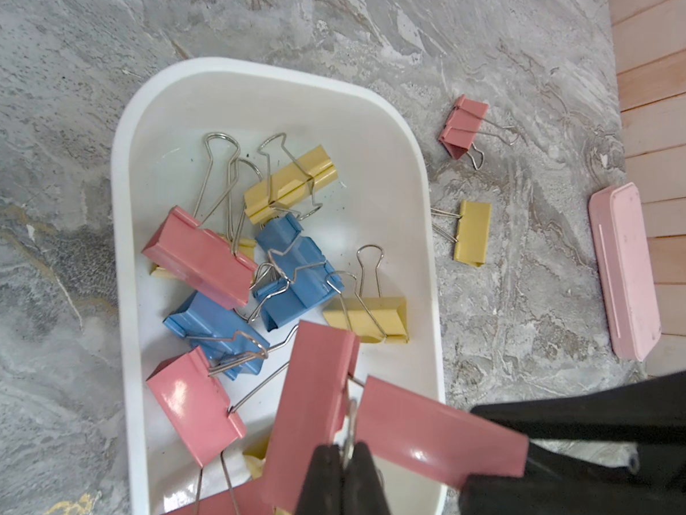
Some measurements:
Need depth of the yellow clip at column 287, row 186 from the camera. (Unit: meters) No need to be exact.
It's roughly 0.20 m from the lens.
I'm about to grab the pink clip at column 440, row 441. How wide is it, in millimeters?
19 mm wide.
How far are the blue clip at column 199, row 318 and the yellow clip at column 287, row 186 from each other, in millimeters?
Best guess: 76 mm.
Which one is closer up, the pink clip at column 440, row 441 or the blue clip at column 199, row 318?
Closer: the pink clip
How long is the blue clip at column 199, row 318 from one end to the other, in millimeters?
I'd guess 39 mm.
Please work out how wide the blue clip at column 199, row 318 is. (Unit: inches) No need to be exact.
Looks like 1 in.
